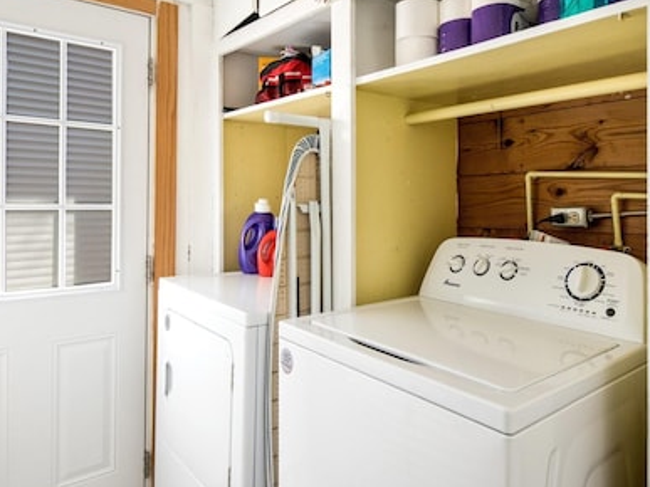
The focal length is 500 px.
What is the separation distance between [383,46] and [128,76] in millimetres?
1167

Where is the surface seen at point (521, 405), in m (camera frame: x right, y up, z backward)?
(0.32, -0.26, -0.80)

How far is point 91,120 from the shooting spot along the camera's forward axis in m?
2.04

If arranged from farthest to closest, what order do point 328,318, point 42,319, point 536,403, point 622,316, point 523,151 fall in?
1. point 42,319
2. point 523,151
3. point 328,318
4. point 622,316
5. point 536,403

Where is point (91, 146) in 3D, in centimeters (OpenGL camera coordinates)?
(-94, 40, -205)

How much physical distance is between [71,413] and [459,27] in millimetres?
2020

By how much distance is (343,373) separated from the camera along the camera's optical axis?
1.11 meters

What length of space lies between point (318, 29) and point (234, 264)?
3.57 ft

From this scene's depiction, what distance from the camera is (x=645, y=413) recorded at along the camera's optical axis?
1.08 meters

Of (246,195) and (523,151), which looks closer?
(523,151)

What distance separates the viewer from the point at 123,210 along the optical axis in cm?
214

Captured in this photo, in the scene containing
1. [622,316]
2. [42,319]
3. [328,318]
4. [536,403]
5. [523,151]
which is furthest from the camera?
[42,319]

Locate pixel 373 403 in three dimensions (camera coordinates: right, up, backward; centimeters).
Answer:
(10, -32, -103)

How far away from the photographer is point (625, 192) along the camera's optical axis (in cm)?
140

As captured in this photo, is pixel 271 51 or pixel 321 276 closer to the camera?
pixel 321 276

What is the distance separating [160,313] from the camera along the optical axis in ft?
6.93

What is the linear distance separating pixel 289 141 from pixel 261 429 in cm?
137

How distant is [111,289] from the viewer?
84.8 inches

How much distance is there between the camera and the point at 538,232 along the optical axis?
154 centimetres

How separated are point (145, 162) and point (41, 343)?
0.81 metres

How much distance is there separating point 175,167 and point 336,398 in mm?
1467

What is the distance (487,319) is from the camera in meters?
1.31

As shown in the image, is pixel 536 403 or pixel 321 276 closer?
pixel 536 403
